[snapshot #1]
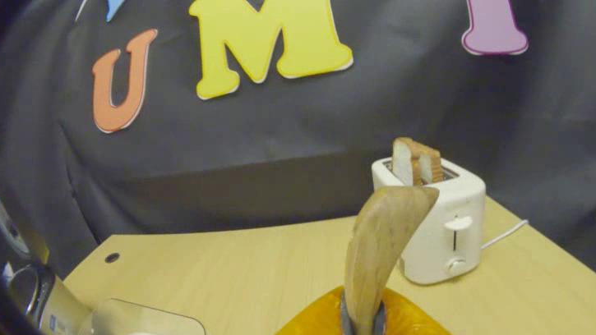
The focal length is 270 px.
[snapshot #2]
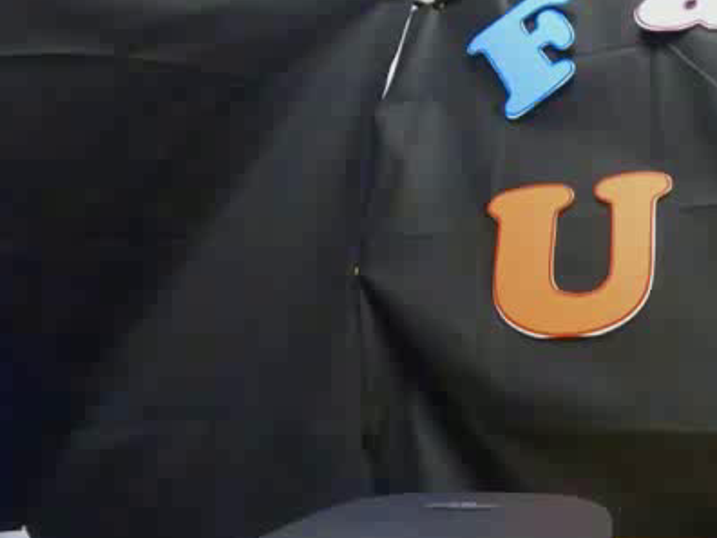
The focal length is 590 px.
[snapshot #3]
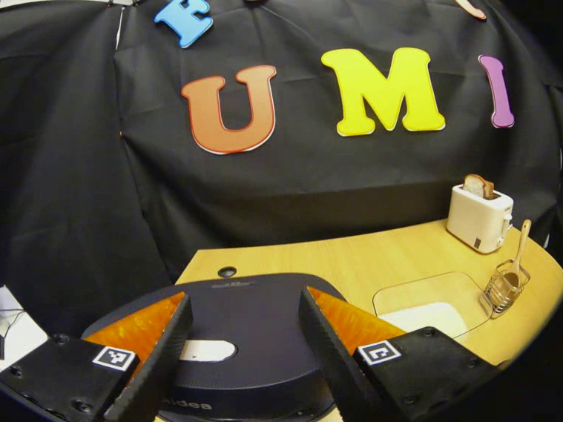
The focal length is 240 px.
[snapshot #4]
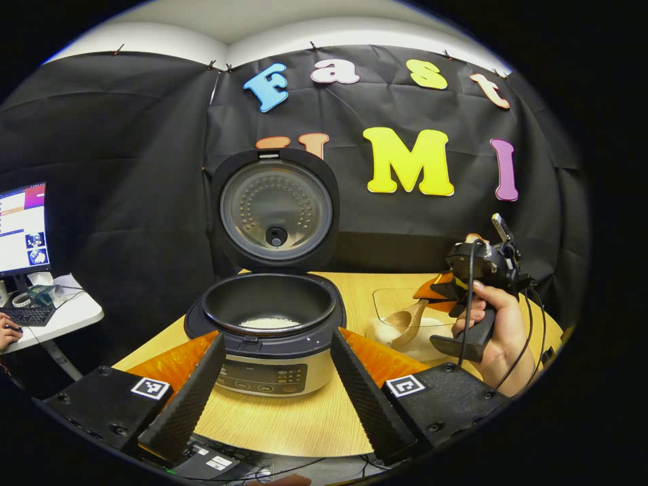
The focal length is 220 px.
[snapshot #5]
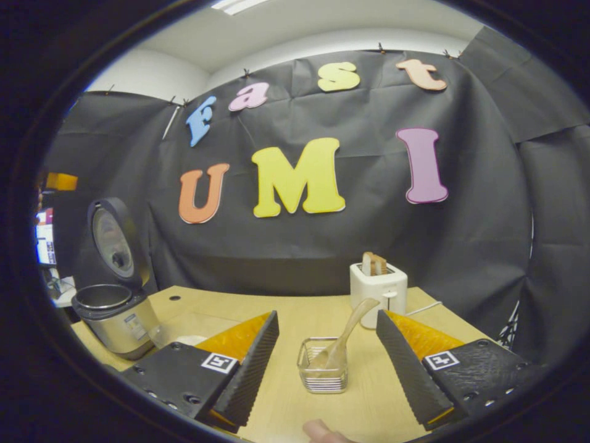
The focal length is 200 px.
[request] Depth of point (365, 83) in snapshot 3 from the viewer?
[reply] approximately 535 mm
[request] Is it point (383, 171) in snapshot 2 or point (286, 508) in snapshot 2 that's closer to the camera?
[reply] point (286, 508) in snapshot 2
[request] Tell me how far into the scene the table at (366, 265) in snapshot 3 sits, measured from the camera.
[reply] approximately 567 mm
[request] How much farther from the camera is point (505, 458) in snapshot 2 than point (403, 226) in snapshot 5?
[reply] 239 mm
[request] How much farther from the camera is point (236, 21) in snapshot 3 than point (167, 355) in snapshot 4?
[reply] 448 mm
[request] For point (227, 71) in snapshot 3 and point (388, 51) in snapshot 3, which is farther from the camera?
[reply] point (227, 71) in snapshot 3
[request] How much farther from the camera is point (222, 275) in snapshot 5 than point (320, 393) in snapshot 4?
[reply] 571 mm
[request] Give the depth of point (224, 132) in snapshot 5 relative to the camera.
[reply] approximately 915 mm
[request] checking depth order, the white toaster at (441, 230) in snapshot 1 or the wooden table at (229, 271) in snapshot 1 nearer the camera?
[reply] the white toaster
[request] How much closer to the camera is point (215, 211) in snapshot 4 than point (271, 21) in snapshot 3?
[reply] 163 mm
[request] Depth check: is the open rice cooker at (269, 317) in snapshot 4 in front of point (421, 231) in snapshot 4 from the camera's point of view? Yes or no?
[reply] yes
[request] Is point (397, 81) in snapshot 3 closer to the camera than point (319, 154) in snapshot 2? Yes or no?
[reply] yes
